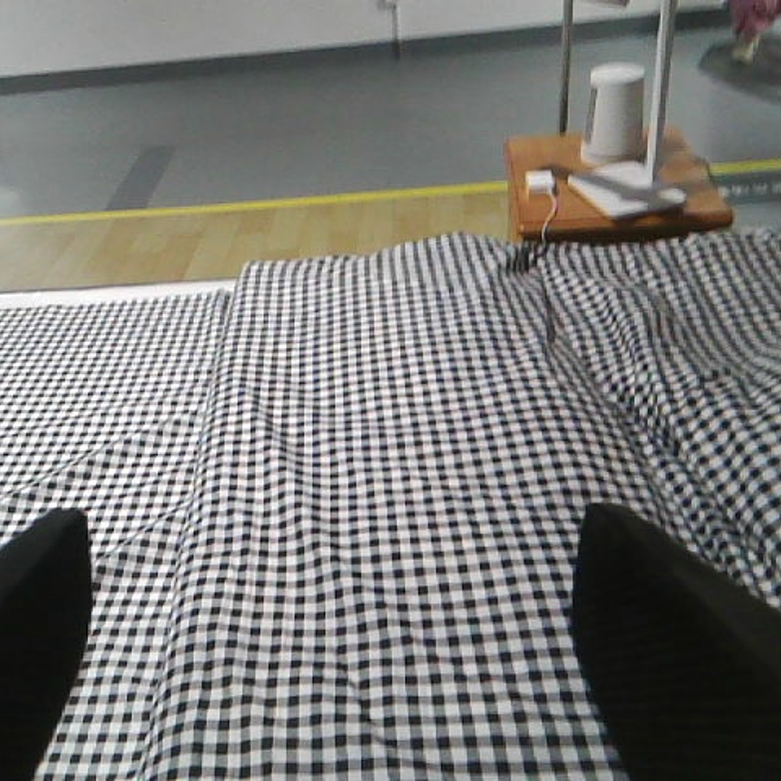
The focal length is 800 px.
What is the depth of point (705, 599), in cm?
9.0
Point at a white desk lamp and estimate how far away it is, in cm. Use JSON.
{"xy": [625, 187], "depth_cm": 164.6}
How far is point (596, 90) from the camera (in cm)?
170.7
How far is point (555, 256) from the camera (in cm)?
140.3
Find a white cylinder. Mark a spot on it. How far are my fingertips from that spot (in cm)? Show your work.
Where the fingertips would meet: at (332, 569), depth ≈ 12.0 cm
White cylinder: at (615, 104), depth ≈ 171.3 cm
Ahead = object depth - fingertip depth = 171.3 - 12.0 = 159.3 cm
Right of the fingertips ≈ 60.3 cm
Down from the fingertips ≈ -59.1 cm
Total distance = √(ahead² + right² + down²) = √(159.3² + 60.3² + (-59.1)²) = 180.3 cm
